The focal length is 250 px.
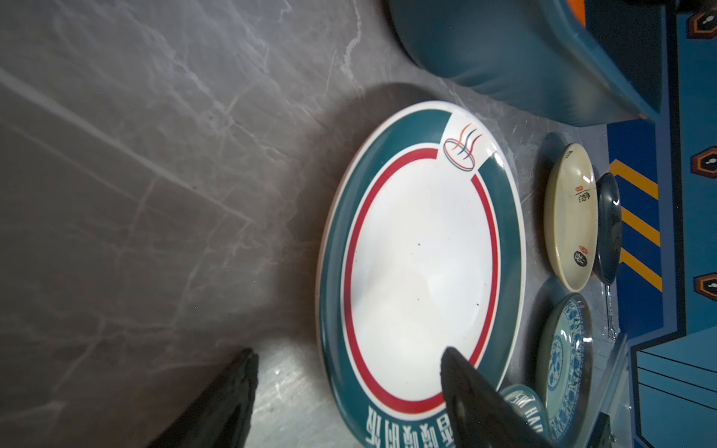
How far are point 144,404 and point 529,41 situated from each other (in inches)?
7.60

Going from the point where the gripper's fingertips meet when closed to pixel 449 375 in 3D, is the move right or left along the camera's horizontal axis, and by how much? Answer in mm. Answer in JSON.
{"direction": "right", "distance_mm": 38}

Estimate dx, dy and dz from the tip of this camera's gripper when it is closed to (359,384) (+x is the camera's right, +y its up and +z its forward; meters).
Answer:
(0.005, -0.018, 0.019)

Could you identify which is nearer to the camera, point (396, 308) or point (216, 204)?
point (216, 204)

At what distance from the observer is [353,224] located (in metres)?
0.112

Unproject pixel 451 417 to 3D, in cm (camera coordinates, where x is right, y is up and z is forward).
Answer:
(3.7, -6.6, 9.0)

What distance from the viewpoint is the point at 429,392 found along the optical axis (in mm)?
149

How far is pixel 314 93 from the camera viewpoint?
114 mm

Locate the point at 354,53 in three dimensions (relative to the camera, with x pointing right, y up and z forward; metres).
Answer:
(0.003, 0.079, 0.127)

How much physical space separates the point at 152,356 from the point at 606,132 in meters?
0.644

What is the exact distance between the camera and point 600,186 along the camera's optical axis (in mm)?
343

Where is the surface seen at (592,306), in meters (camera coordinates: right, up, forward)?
(0.368, -0.123, 0.379)

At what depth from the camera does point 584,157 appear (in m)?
0.296

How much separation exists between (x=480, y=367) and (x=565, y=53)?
17.7 centimetres

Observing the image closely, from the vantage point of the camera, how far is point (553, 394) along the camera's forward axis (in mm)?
279

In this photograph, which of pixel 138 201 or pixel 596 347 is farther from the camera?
pixel 596 347

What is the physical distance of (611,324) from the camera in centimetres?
43.6

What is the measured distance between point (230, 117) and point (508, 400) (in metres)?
0.262

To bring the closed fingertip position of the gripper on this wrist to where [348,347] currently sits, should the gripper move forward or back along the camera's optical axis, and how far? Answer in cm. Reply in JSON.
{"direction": "forward", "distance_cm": 1.8}

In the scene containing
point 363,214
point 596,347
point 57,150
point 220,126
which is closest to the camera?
point 57,150

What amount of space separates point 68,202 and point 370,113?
0.395 ft

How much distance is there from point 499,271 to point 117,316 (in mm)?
220

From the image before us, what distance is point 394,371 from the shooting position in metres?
0.135

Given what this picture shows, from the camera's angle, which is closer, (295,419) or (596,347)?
(295,419)

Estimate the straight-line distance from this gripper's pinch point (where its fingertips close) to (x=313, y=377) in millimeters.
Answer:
31

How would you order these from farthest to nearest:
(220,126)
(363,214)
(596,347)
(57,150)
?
(596,347) → (363,214) → (220,126) → (57,150)

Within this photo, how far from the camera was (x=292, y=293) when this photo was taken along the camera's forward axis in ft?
0.355
